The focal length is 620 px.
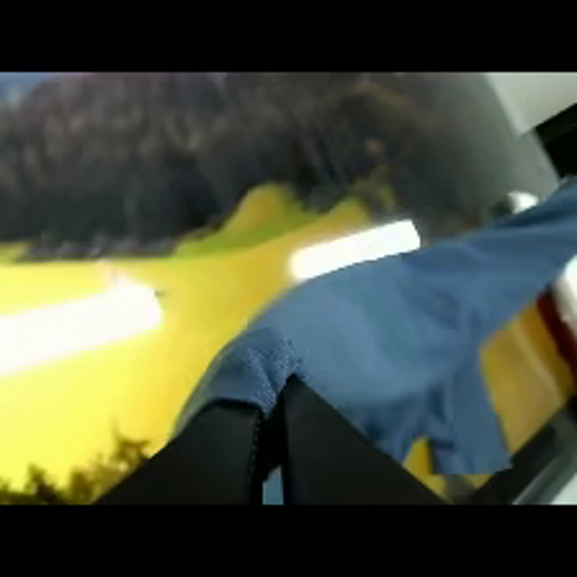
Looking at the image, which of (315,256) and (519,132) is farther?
(519,132)

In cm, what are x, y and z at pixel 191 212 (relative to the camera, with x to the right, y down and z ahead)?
(-7.5, -8.4, 60.2)

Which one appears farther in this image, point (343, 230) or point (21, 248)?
point (343, 230)

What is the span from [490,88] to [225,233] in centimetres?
72.9

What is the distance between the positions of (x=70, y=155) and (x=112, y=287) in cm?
12.8

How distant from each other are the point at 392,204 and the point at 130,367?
44.4 centimetres

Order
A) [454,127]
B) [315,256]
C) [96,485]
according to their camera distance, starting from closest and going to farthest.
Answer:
[96,485] < [315,256] < [454,127]

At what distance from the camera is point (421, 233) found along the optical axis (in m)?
0.82

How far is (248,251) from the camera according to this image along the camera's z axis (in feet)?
2.06

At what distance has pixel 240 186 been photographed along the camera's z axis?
0.66 m

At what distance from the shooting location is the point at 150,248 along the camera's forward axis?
21.99 inches

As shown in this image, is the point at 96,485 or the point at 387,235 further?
the point at 387,235

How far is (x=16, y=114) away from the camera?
53.2 cm

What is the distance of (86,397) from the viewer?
475 millimetres

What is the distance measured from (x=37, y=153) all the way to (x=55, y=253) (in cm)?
9.6

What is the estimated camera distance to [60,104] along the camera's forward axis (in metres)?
0.56

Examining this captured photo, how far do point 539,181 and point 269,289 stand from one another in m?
0.70

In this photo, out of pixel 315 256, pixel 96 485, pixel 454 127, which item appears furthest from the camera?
pixel 454 127

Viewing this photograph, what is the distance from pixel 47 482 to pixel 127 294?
0.17 metres

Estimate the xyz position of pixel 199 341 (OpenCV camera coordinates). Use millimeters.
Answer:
(-62, 38, 554)

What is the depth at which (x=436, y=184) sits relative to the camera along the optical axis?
2.913 feet

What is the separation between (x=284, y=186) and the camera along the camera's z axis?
694 mm

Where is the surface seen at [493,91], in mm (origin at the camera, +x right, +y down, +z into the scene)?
(403, -372, 1110)
